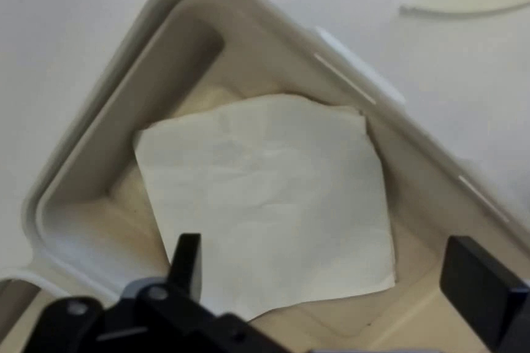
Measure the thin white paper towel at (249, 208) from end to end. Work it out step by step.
True size ≈ 12.2 cm
Edge pixels: (158, 228), (383, 180)
Size in pixels = √((383 − 158)² + (228 − 180)²) = 230 px
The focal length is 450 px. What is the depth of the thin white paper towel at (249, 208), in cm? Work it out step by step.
Depth = focal length × true size / size in pixels = 450 × 12.2 / 230 = 23.9 cm
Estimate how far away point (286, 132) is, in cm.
22.0
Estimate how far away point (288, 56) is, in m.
0.19
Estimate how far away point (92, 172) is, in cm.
22.2
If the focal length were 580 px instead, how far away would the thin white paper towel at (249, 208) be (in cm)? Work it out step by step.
Depth = focal length × true size / size in pixels = 580 × 12.2 / 230 = 30.8 cm
